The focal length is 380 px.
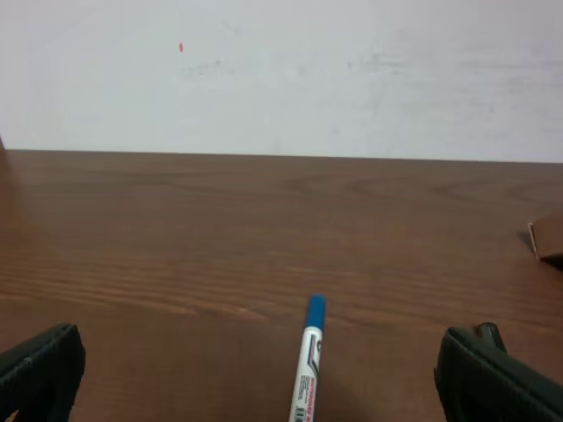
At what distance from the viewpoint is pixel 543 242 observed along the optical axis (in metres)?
0.404

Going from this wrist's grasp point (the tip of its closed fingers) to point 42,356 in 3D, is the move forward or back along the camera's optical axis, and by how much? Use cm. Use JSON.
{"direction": "back", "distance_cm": 2.0}

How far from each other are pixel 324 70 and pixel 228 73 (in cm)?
14.6

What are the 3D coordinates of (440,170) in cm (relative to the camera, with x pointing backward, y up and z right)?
(-58.5, 6.0, 23.6)

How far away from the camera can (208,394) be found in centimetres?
26.6

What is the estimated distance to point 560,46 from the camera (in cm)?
52.5

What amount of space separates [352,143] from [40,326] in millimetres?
492

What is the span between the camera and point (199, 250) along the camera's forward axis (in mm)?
416

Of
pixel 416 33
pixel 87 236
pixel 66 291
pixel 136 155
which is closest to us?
pixel 66 291

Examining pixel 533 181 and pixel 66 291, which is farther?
pixel 533 181

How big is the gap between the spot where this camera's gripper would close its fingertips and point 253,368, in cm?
20.9

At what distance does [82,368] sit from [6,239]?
438 mm

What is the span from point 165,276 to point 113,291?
0.170 feet

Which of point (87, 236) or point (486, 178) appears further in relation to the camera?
point (486, 178)

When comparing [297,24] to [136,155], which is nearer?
[297,24]

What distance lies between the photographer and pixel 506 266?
39.2 cm

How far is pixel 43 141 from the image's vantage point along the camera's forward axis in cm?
67.5

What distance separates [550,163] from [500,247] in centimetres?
28.2

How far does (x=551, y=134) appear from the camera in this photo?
0.587 m

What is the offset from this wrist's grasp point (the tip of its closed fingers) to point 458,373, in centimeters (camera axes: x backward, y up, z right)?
(0.7, -0.3, 4.7)

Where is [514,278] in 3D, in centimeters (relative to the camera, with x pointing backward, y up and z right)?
(-37.6, -6.4, 22.1)

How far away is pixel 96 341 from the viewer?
0.304m

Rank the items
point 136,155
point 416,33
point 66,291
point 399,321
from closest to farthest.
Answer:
point 399,321 < point 66,291 < point 416,33 < point 136,155

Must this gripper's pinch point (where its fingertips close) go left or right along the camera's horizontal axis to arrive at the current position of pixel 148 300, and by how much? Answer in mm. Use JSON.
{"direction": "left", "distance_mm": 117}

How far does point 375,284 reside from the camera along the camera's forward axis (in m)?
0.368

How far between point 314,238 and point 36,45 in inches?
21.47

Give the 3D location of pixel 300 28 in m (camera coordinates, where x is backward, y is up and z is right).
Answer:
(-0.540, 0.258, 0.026)
